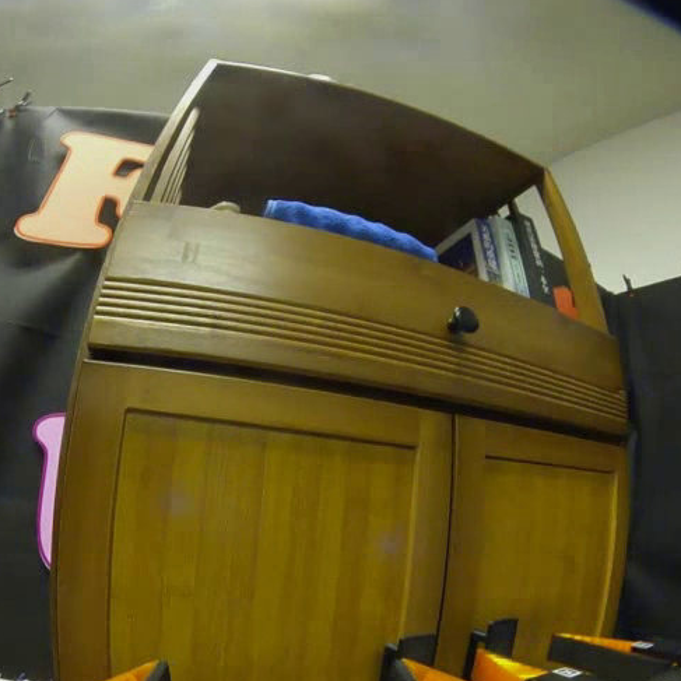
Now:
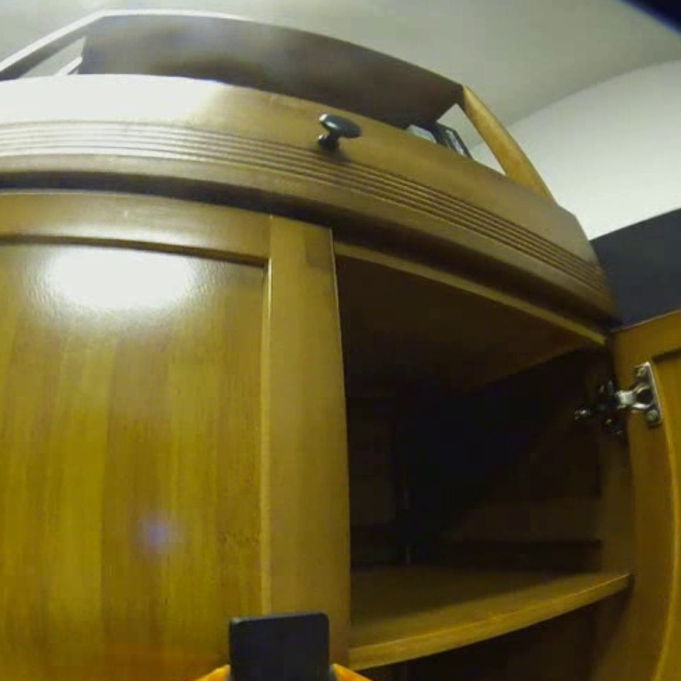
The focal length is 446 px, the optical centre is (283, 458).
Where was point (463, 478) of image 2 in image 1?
hidden
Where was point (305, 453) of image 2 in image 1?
[425, 559]
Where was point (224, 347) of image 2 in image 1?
[393, 505]
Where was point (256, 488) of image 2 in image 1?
[401, 577]
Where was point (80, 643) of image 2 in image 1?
[315, 652]
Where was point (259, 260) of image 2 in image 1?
[411, 447]
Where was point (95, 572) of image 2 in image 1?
[328, 619]
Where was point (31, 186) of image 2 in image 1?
[270, 377]
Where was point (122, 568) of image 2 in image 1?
[340, 616]
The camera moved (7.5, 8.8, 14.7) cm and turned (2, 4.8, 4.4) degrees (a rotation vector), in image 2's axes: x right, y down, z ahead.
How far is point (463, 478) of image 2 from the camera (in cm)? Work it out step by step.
Match in image 1: hidden, so can't triangulate
Depth by eye ~ 45.3 cm
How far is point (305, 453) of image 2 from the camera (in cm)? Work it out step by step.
Match in image 1: (425, 559)
Lens distortion: too large to triangulate
Depth by eye ~ 16.0 cm
